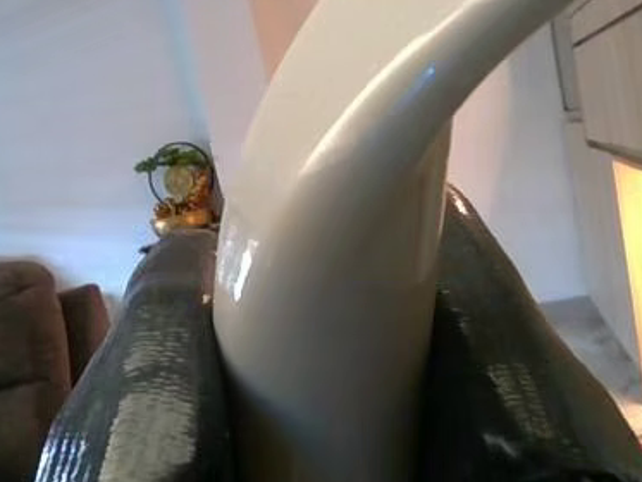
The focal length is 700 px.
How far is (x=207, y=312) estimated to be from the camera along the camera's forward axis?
7.1 cm

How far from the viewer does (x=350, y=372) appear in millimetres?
63

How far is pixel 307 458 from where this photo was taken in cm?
6.7

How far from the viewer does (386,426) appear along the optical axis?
66 millimetres

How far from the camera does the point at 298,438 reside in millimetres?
66

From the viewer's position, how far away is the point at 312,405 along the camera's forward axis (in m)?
0.065

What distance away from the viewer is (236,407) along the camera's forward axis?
67 millimetres

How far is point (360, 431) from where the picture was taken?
6.6 centimetres
